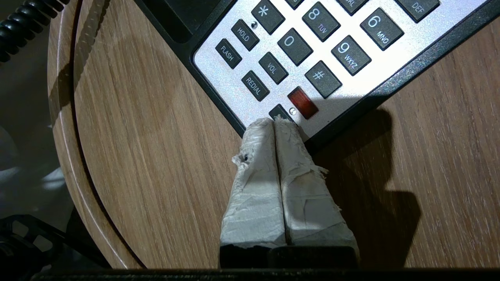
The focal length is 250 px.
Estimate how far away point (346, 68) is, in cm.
11.0
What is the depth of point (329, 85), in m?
0.113
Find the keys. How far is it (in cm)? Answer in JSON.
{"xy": [297, 43], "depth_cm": 11.5}
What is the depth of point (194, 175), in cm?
17.9
